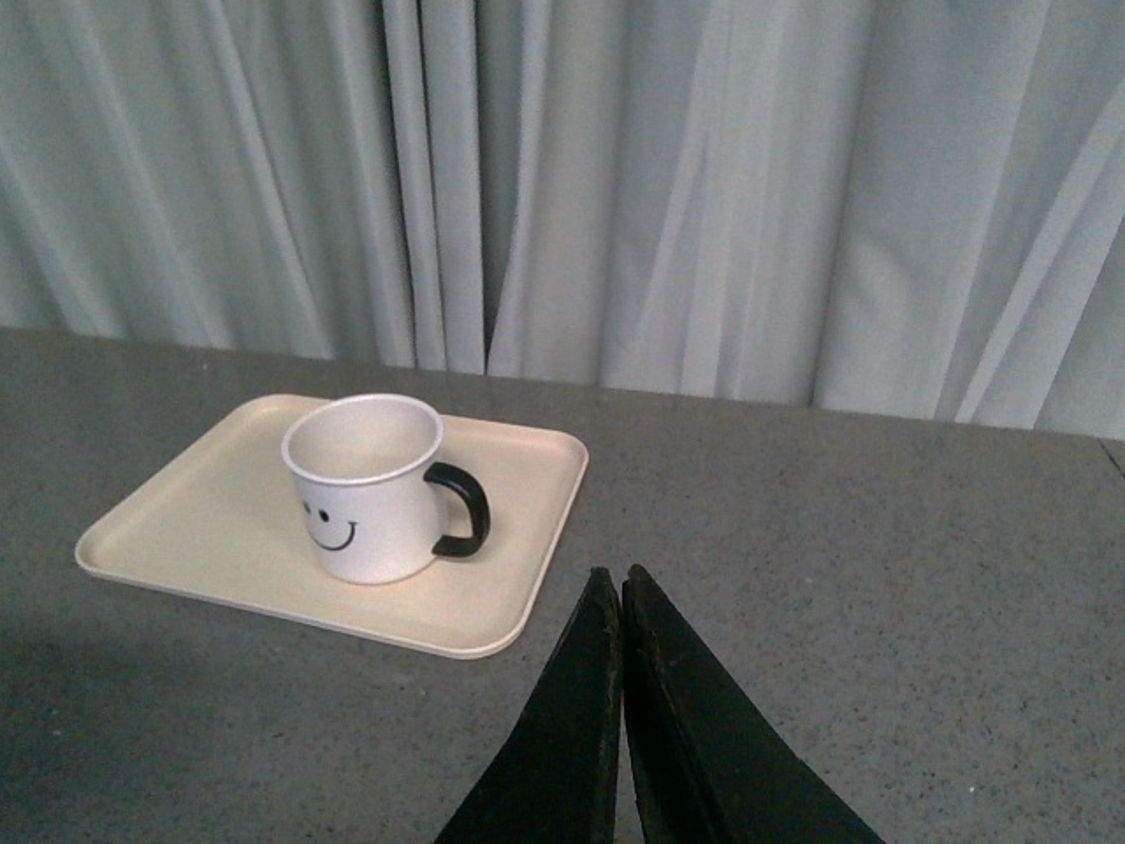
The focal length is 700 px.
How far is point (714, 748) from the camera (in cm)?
6.5
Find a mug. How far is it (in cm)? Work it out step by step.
Pixel: (357, 456)
Edges: (356, 396), (416, 572)
Size in pixels = √((416 − 356)² + (572 − 396)²) = 186 px
Actual size ≈ 11.6 cm
Distance from the camera = focal length × actual size / size in pixels = 700 × 11.6 / 186 = 43.7 cm
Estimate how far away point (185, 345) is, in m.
0.74
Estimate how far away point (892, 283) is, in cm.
51.3
